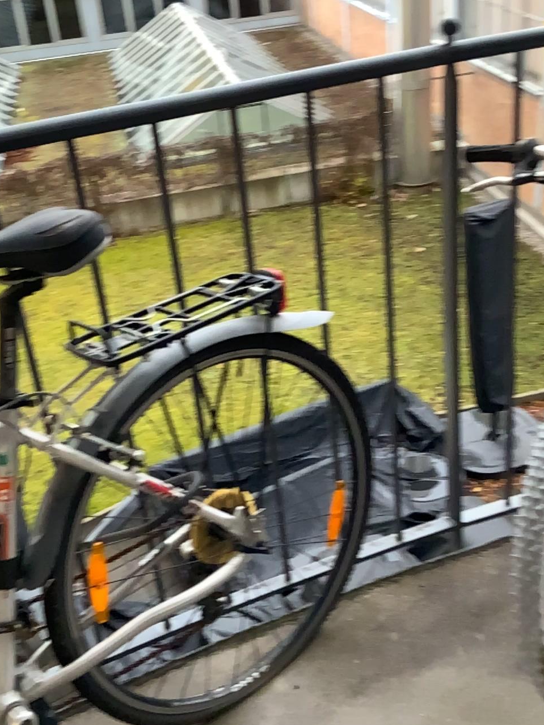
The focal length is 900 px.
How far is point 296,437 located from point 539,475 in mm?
434

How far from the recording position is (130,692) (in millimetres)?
1530

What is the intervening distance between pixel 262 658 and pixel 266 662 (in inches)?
0.4

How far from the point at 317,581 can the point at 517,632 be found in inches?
15.1

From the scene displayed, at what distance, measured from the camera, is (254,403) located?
1.52 metres

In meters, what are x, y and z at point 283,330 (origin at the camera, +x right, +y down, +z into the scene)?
(0.02, -0.05, 1.49)

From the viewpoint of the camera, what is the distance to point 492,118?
1.52 meters

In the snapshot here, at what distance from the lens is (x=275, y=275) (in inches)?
60.3

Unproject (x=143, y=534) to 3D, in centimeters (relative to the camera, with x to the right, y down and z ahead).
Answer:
(-21, 28, 146)

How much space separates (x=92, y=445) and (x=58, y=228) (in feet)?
1.02

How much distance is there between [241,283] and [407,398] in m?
0.51

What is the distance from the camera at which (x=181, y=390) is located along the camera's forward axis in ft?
4.60

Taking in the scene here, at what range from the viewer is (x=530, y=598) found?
1461mm

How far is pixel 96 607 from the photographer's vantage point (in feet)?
4.60

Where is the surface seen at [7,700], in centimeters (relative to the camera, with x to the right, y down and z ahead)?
(-39, 50, 135)

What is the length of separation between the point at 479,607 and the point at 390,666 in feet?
0.75

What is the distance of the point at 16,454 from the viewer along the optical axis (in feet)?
4.04

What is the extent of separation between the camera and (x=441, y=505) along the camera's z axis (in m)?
1.86
